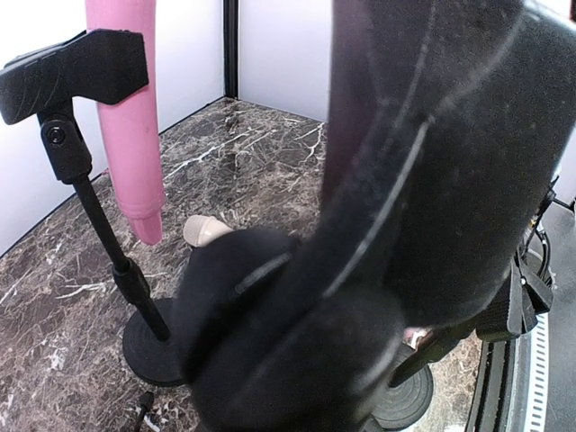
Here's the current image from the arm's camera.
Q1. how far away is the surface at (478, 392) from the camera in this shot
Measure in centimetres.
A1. 27.9 centimetres

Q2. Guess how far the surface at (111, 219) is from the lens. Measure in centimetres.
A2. 45.5 centimetres

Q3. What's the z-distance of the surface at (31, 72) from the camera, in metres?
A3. 0.095 metres

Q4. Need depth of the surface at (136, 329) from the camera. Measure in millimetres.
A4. 310 millimetres

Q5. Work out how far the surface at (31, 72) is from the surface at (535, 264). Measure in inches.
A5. 26.5 inches

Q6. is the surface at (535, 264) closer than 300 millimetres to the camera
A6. No

